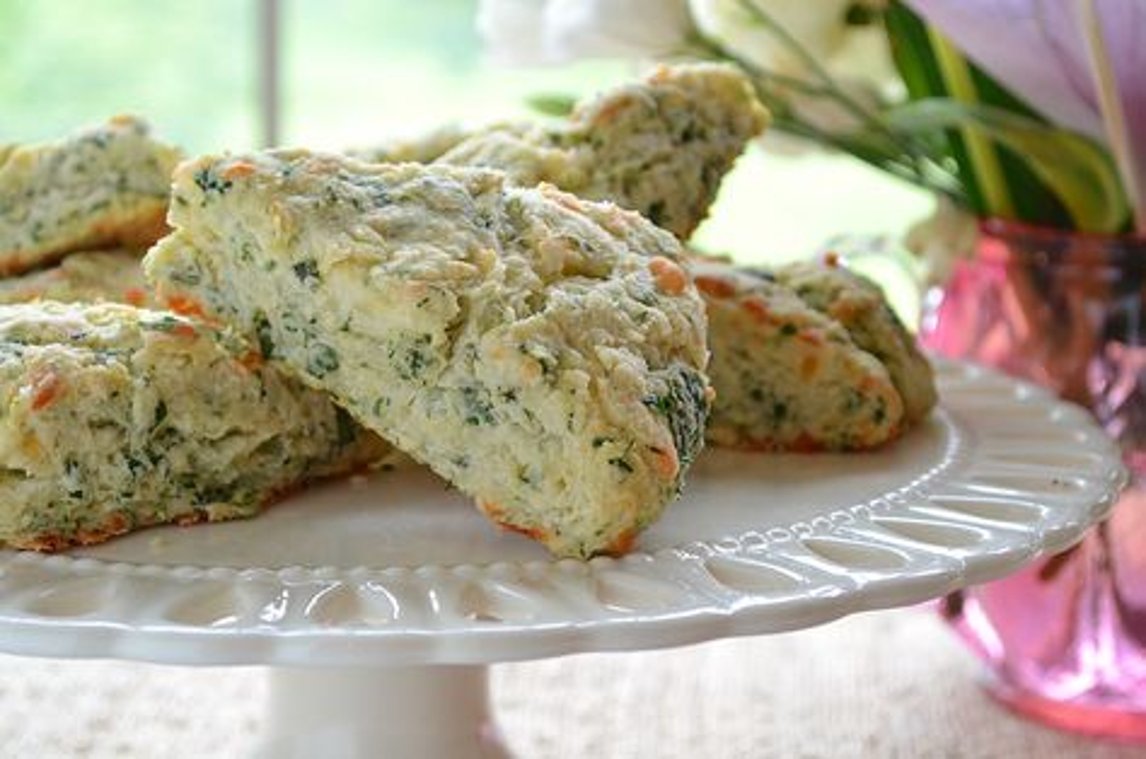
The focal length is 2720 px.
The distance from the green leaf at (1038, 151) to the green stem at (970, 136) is 20 mm.
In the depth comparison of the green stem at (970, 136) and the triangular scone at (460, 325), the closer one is the triangular scone.
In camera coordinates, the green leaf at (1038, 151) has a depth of 636 mm.
